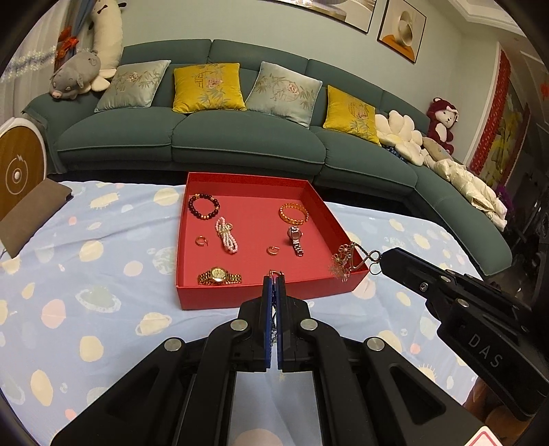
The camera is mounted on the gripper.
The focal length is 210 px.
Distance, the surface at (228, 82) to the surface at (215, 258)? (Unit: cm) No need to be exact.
117 centimeters
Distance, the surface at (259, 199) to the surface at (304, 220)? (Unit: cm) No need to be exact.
10 centimeters
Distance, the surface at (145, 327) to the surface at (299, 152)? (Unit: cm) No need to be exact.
89 centimeters
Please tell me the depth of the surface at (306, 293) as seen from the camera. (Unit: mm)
252 millimeters
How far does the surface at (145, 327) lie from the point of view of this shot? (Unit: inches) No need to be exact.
7 inches
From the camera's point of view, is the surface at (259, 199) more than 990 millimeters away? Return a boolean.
False
